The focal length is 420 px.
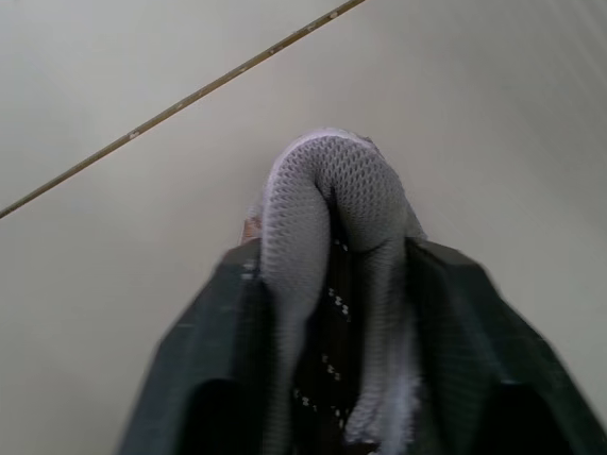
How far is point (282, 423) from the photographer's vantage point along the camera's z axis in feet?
0.24

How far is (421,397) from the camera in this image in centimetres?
7.6

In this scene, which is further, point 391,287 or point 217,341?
point 391,287

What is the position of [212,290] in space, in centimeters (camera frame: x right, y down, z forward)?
(-1.6, 1.1, 7.1)

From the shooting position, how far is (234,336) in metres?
0.06

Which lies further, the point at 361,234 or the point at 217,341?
the point at 361,234

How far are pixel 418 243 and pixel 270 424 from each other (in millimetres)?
45

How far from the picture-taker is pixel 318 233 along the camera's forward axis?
0.08 meters

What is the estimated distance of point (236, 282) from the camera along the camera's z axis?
0.07m

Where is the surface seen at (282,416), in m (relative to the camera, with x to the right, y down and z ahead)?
(-0.004, 0.034, 0.075)

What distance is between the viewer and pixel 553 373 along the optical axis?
2.45 inches

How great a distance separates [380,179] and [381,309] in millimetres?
26

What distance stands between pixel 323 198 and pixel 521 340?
0.04 meters

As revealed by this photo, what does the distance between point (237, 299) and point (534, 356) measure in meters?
0.05

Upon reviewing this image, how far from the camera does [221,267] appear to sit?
0.08m

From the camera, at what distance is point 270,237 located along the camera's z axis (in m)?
0.08

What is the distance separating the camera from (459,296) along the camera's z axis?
2.75 inches

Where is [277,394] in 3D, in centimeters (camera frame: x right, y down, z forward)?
(-0.5, 3.0, 7.5)

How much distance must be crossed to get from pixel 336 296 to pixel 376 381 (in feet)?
0.06
